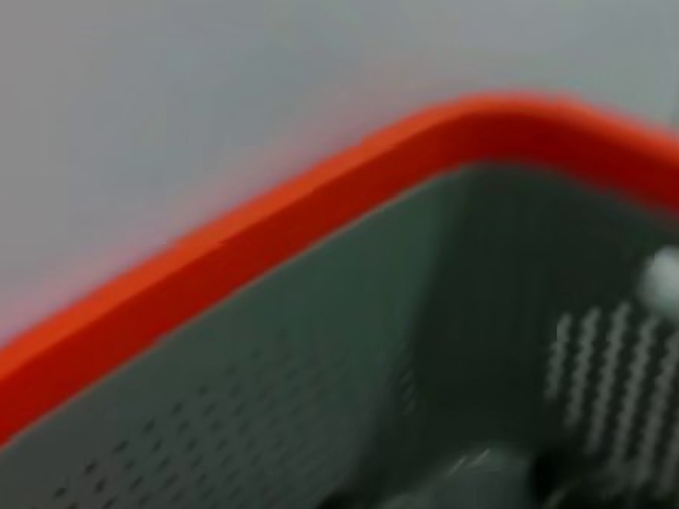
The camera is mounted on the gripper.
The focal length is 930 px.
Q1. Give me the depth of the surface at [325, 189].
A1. approx. 0.281 m

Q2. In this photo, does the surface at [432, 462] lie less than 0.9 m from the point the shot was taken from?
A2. yes

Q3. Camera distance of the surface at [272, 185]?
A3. approx. 0.288 m

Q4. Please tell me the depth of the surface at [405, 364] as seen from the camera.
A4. approx. 0.364 m

